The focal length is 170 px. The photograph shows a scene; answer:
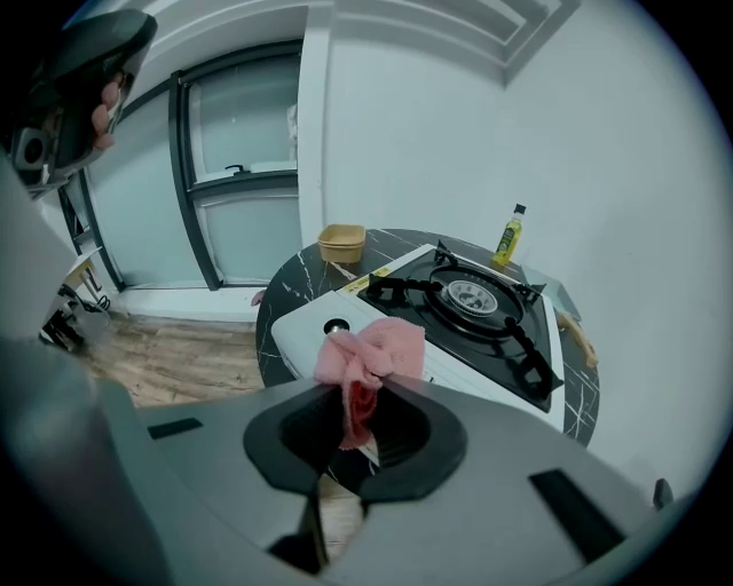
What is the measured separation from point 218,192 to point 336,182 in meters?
0.871

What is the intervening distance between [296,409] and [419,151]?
1010 millimetres

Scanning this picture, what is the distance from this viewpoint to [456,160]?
0.726 metres

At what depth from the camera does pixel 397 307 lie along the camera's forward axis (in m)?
0.180

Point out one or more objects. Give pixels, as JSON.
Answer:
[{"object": "cloth", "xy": [378, 347]}]

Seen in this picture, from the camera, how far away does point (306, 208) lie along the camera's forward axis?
780mm

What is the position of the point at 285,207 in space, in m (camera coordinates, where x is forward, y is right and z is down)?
(1.045, -0.525, -0.542)

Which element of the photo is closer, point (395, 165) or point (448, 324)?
point (448, 324)

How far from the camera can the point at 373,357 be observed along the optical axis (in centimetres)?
9.3

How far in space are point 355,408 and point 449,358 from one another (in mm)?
88

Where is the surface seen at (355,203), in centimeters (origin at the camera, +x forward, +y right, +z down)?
(82.9, -4.3, -43.5)

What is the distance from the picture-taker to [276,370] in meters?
0.194

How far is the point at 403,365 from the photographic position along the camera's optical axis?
0.106 meters

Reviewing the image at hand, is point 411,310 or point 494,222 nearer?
point 411,310

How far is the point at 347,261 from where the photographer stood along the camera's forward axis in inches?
16.95

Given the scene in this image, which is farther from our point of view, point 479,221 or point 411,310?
point 479,221

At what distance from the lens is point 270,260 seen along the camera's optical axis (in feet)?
4.138

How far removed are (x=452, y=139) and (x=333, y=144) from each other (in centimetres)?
59.9
